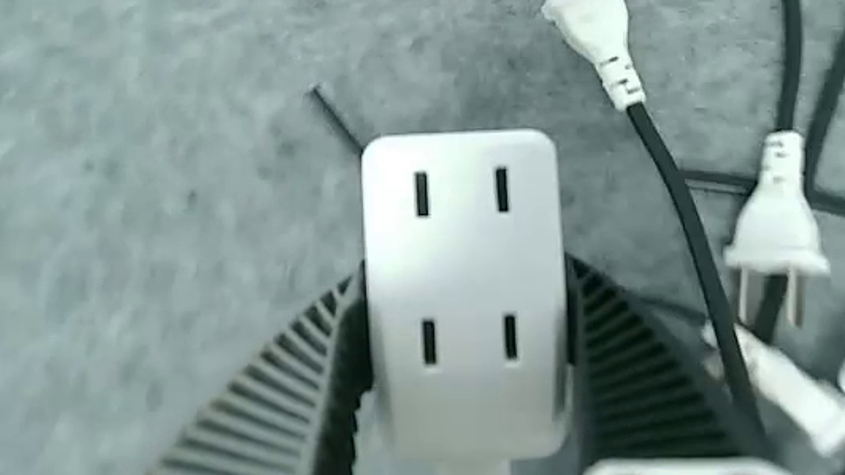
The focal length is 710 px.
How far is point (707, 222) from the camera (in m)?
0.206
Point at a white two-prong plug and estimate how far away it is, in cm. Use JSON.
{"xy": [777, 241], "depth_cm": 18.8}
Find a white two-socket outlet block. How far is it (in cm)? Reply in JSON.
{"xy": [466, 293], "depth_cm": 11.6}
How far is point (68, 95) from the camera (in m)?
0.212
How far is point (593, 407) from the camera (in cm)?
9.1
